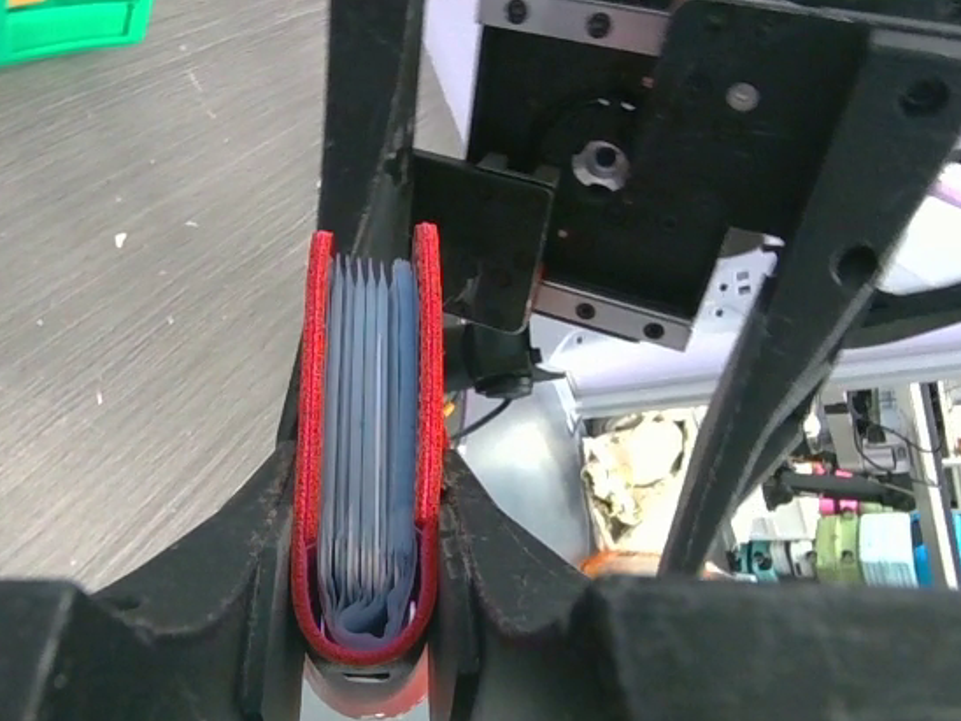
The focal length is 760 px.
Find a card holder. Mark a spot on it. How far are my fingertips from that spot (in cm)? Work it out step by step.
Where the fingertips would meet: at (360, 452), depth ≈ 14.9 cm
Card holder: at (370, 439), depth ≈ 11.5 cm
Ahead = object depth - fingertip depth = 11.5 - 14.9 = -3.4 cm
Right of the fingertips ≈ 0.2 cm
Down from the fingertips ≈ -0.6 cm
Straight-line distance = sqrt(ahead^2 + right^2 + down^2) = sqrt((-3.4)^2 + 0.2^2 + (-0.6)^2) = 3.5 cm
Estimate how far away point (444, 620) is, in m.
0.091
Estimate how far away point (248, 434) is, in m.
0.561
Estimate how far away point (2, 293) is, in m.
0.427
